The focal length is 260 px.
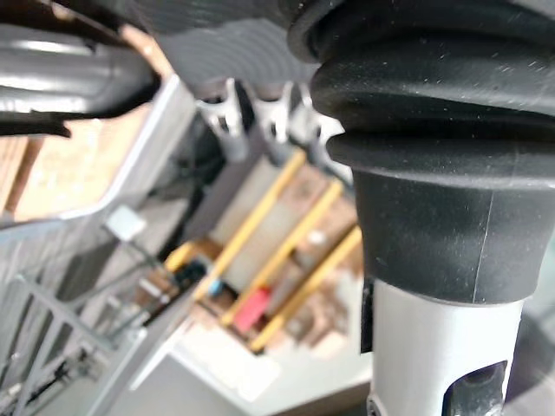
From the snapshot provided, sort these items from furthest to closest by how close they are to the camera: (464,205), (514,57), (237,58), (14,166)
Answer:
1. (14,166)
2. (237,58)
3. (464,205)
4. (514,57)

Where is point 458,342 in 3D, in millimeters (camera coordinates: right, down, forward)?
(48, 35, 74)

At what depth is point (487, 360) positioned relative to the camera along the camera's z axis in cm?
7.4

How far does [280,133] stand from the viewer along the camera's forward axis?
0.184 meters

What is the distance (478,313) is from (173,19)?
0.130m

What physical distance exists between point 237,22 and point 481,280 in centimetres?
10.2

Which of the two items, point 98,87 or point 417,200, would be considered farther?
point 98,87

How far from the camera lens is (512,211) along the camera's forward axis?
0.197 feet

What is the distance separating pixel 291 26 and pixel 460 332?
91 mm

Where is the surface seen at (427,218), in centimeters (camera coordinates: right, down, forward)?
(3.6, 0.0, 6.8)

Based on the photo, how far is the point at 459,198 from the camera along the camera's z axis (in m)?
0.061

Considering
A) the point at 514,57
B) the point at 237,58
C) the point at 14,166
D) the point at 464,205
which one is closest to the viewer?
the point at 514,57

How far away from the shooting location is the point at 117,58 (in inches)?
15.03

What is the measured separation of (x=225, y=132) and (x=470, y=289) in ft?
0.429

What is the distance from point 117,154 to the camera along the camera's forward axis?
51.8 cm

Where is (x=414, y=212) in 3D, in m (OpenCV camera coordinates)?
(0.034, -0.001, 0.069)

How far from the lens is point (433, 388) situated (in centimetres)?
9.1

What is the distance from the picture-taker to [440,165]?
55mm

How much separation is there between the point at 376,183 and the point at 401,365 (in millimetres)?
68

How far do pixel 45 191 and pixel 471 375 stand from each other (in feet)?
1.930

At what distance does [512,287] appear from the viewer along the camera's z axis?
6.7 cm

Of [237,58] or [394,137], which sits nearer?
[394,137]

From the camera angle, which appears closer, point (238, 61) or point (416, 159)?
point (416, 159)
